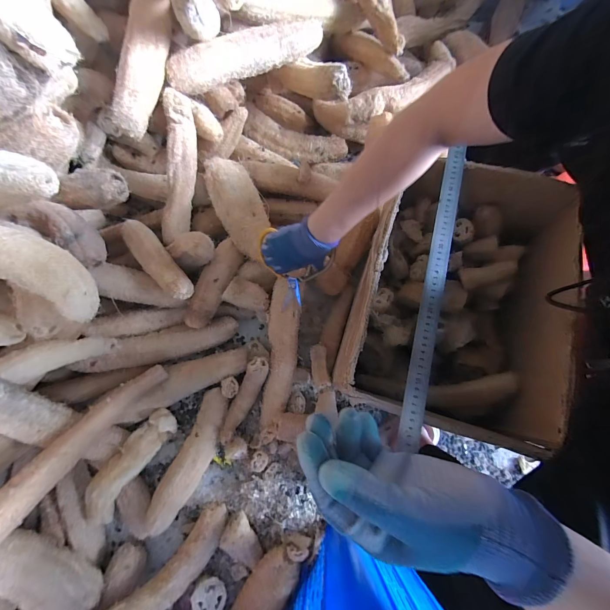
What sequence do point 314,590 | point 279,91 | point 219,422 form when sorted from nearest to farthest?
point 314,590 < point 219,422 < point 279,91

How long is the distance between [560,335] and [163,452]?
79.4 centimetres

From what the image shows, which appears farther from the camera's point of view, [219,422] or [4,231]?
[219,422]

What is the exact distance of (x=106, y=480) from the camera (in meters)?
0.540

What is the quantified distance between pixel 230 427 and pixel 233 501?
6.37 inches

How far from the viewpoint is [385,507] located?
16.6 cm

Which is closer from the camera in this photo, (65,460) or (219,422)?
(65,460)

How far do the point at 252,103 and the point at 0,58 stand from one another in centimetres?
51.2

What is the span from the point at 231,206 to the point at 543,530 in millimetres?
664

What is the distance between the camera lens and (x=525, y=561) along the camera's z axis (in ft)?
0.535

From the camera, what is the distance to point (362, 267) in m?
0.705

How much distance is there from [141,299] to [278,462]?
0.456 meters

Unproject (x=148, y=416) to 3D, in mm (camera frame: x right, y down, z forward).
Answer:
(-355, 251, 660)

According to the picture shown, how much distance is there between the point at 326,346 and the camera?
2.222 feet

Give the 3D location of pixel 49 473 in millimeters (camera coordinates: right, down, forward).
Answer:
(-410, 270, 469)

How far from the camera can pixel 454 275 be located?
53.1 cm

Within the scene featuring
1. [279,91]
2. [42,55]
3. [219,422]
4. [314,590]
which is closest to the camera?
[42,55]

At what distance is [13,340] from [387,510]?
636 mm

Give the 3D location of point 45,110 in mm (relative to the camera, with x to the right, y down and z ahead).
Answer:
(-412, -309, 463)

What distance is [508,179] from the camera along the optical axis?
1.578ft

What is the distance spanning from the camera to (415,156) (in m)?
0.346

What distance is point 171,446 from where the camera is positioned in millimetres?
680

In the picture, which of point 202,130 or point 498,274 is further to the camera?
point 202,130
